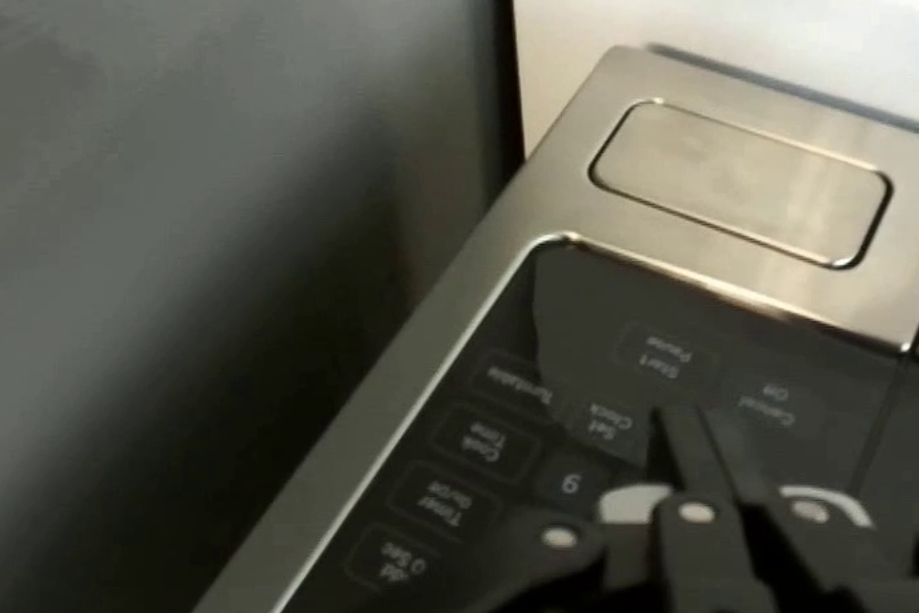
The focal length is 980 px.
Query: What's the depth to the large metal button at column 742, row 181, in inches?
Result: 8.8 in.
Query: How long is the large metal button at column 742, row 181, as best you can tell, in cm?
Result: I'd guess 6.4 cm.
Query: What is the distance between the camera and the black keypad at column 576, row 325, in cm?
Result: 20.7 cm from the camera.
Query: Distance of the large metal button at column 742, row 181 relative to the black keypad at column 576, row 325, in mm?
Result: My estimate is 55 mm.
